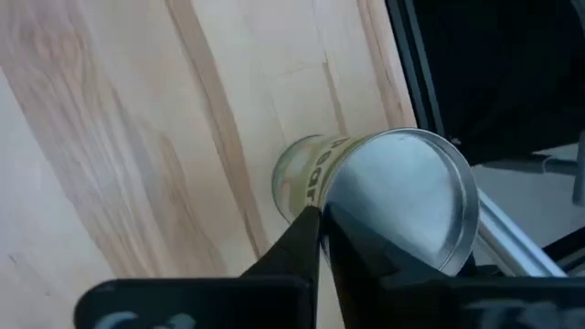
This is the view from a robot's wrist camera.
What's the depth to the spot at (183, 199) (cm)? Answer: About 18.1 cm from the camera.
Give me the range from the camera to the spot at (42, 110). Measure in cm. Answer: Around 15.9 cm.
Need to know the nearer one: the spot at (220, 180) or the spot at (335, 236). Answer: The spot at (335, 236) is closer to the camera.
